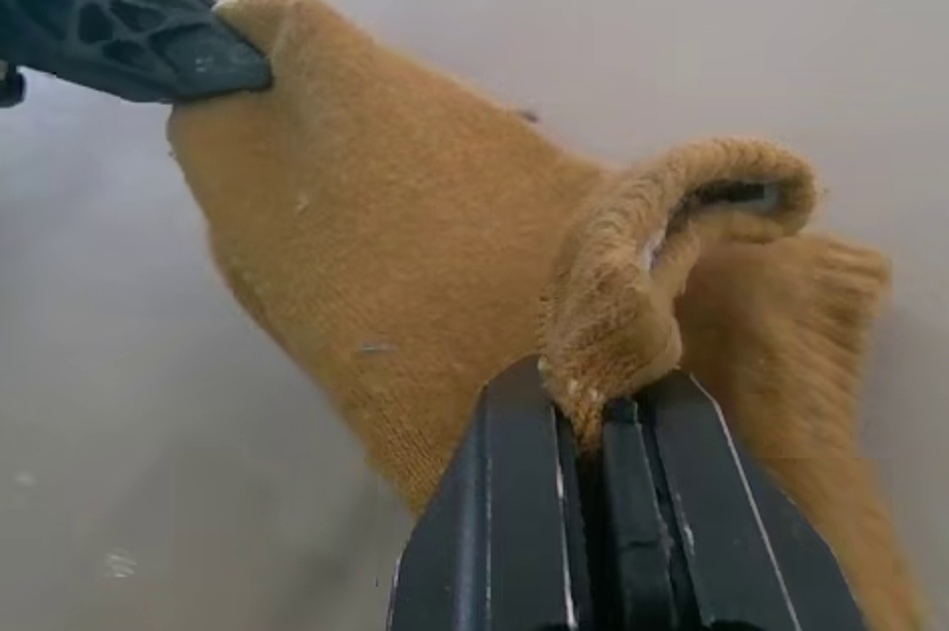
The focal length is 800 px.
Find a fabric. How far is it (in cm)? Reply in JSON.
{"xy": [407, 236], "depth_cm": 13.3}
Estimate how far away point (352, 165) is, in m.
0.144
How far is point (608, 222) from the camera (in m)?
0.085
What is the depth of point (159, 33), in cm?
17.0
